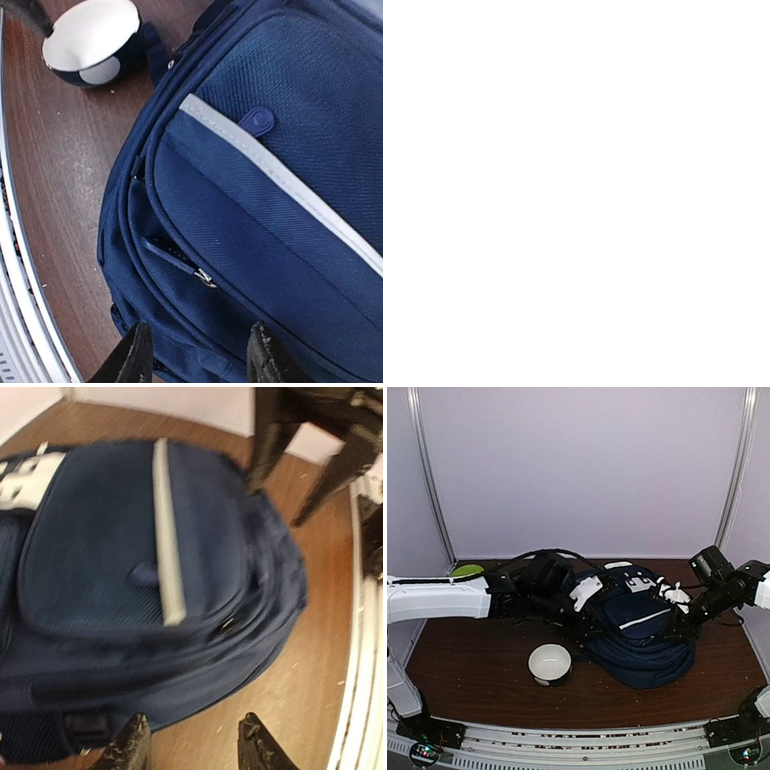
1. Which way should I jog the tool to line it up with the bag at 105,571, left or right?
Going by the photo, left.
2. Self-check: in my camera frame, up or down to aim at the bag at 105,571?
Move up in the image.
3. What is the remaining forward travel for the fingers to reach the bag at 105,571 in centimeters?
Roughly 9.0 cm.
